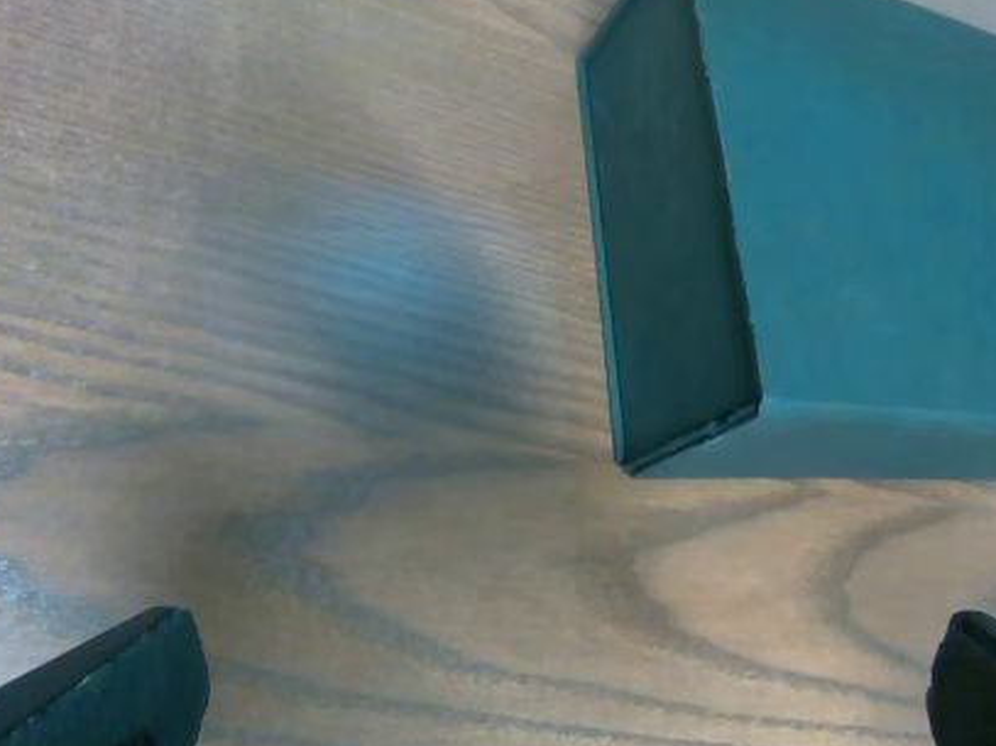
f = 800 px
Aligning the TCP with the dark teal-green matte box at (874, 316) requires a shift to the right.
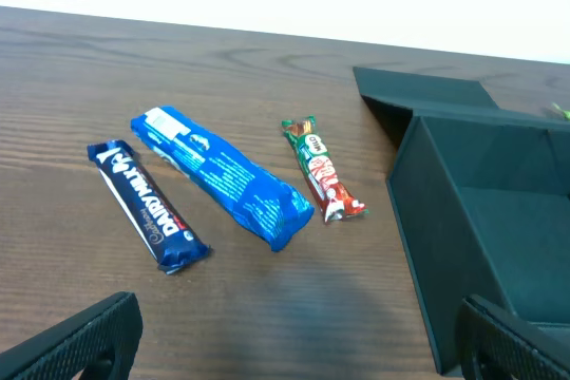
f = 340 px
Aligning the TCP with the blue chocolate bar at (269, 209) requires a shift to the left.
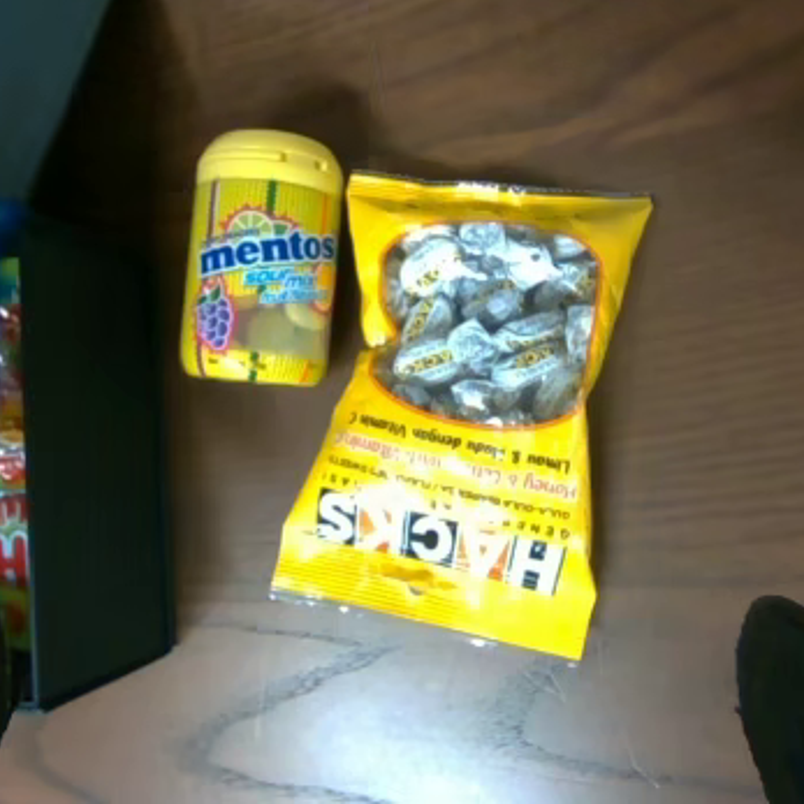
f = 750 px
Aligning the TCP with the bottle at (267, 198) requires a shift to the left.
